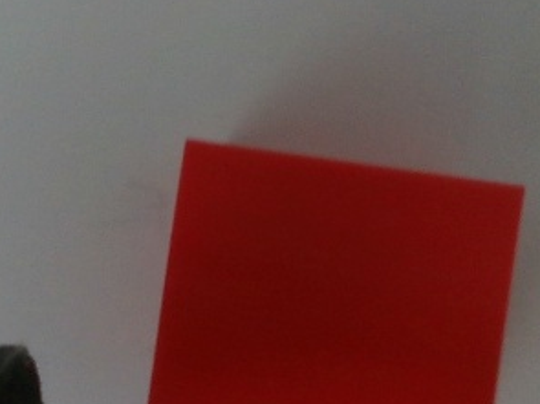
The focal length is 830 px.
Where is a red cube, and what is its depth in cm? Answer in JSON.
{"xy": [334, 302], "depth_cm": 13.9}
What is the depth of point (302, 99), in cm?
17.3
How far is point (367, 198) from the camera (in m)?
0.139
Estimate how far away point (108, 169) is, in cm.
17.6
